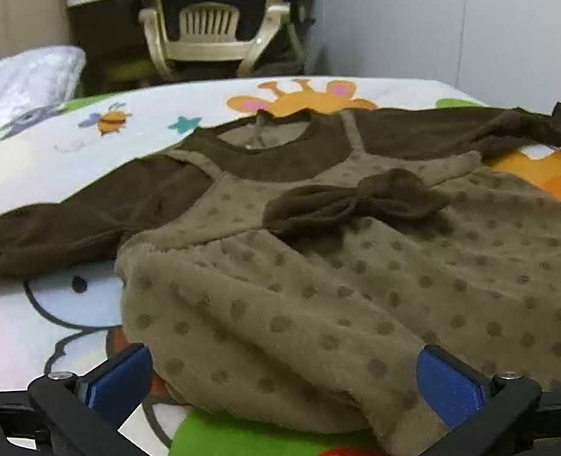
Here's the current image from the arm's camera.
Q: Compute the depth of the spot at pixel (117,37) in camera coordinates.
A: 1.53m.
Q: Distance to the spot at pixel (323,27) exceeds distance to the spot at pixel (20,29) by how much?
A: 0.49m.
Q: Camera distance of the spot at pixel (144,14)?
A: 1.31m.
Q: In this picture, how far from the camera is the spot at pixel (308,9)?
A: 1.66m.
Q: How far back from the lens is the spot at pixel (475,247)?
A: 0.34m.
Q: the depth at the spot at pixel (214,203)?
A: 0.38m.
